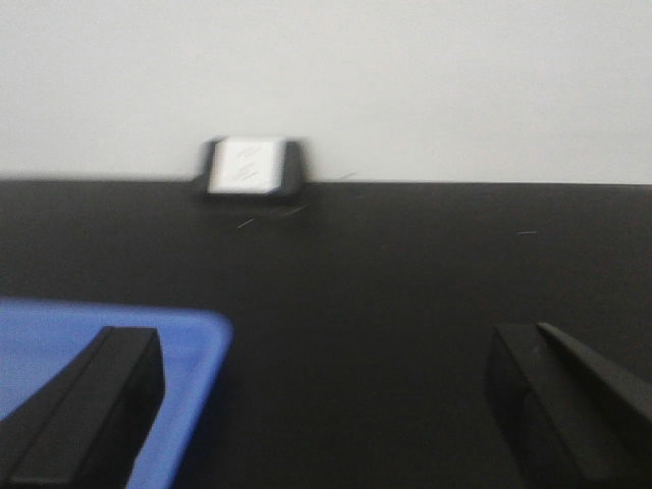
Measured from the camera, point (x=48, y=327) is 48cm away.
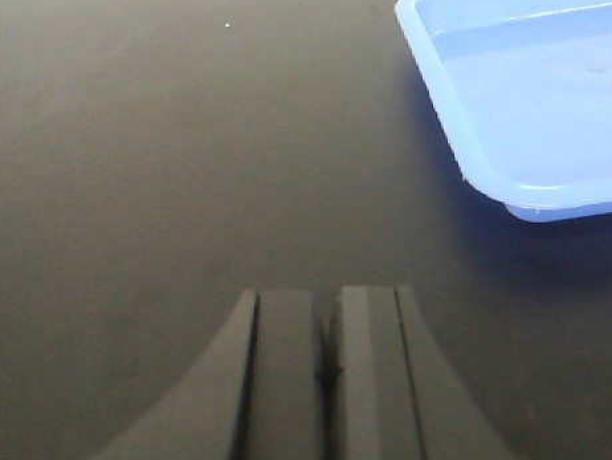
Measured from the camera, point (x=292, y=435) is 8cm away.
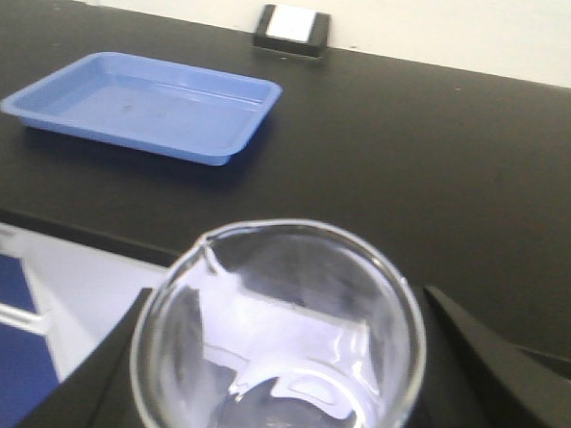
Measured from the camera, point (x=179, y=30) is 105cm away.
